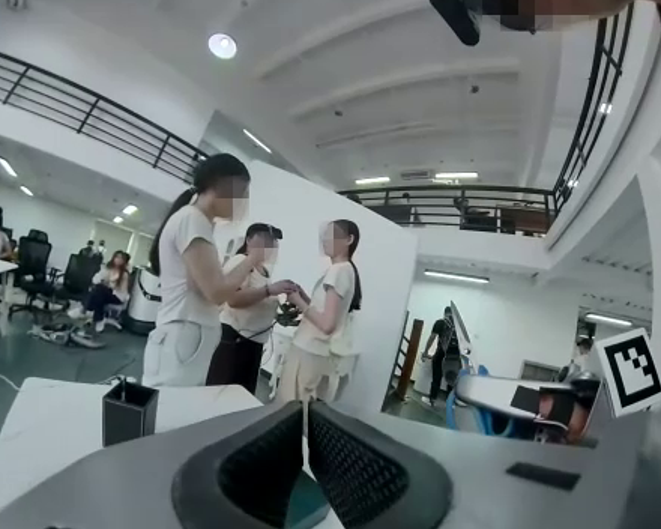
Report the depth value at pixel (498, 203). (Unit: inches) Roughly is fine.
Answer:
141 in
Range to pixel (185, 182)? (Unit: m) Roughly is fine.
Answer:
3.82 m
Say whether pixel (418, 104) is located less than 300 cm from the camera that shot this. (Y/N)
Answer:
N
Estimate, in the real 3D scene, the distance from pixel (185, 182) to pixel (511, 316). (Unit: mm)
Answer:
6727 mm
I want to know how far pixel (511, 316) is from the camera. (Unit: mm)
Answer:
3690 mm
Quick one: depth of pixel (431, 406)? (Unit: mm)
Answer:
3040 mm
